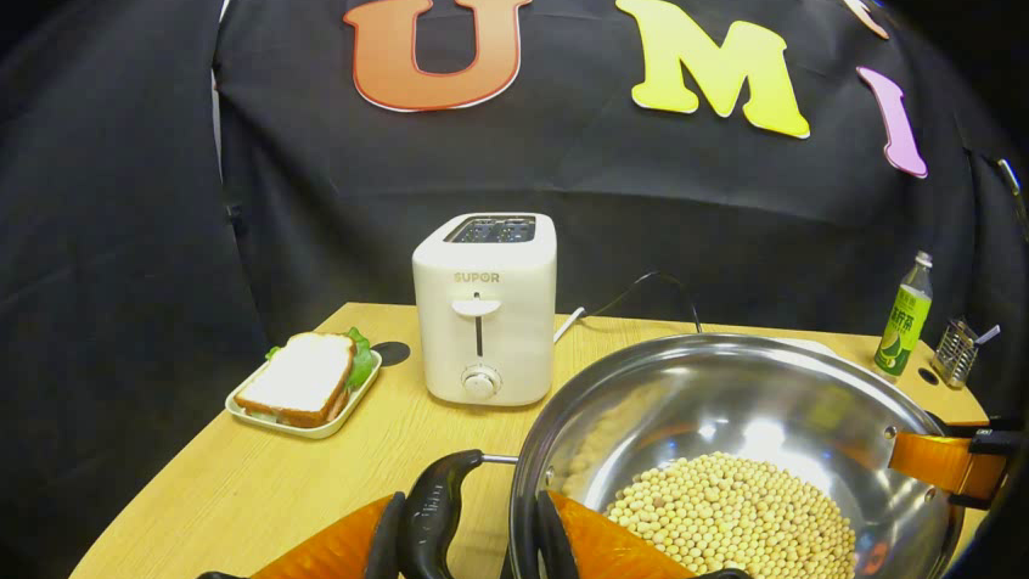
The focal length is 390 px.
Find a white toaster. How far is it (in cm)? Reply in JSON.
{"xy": [482, 260], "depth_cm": 29.4}
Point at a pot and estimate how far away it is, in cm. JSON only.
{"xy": [753, 397], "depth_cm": 22.3}
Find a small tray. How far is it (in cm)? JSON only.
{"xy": [325, 431], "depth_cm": 30.7}
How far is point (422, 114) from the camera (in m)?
0.510
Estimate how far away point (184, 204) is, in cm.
47.1
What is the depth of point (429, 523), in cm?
11.9
